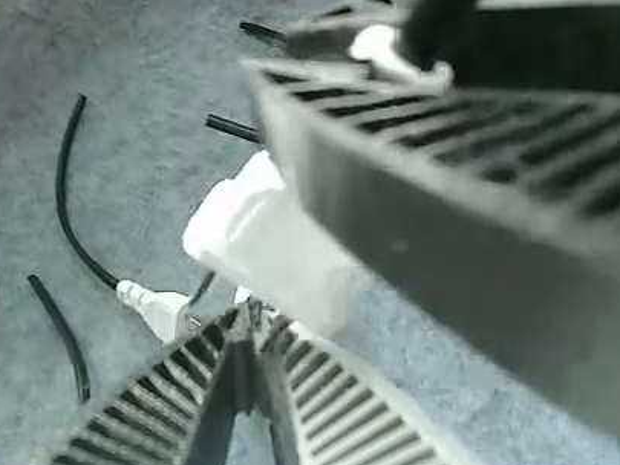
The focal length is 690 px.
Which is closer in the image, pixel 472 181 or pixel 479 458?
pixel 472 181

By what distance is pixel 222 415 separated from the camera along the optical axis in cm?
11.4

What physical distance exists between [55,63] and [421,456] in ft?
1.098

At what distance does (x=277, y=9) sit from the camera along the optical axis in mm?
334

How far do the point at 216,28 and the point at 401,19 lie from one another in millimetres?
285

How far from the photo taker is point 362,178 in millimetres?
60

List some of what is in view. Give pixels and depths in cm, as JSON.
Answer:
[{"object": "white outlet socket", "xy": [267, 242], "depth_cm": 10.3}, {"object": "plug", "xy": [386, 46], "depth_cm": 7.4}]

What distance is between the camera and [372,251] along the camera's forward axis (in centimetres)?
6.3

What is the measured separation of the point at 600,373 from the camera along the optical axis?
4.9cm

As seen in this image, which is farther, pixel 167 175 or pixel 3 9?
pixel 3 9

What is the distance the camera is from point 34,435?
0.896ft

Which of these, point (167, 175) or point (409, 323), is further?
point (167, 175)

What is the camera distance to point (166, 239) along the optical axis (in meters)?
0.296

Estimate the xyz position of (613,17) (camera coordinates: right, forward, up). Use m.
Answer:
(0.030, 0.069, 0.021)

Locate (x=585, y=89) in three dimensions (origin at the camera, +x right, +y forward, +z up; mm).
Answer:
(29, 74, 15)

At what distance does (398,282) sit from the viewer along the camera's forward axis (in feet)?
0.199

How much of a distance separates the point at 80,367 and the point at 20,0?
23.8cm

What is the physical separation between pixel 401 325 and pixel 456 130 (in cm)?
19.5
